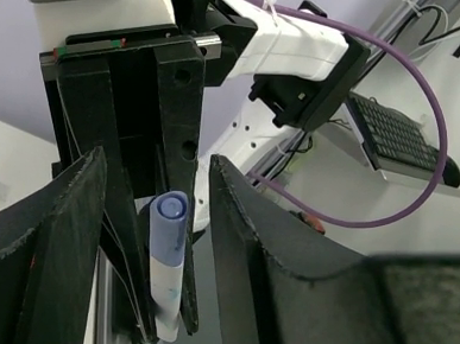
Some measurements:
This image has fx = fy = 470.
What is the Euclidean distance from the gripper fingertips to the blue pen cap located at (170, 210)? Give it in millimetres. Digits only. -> 16
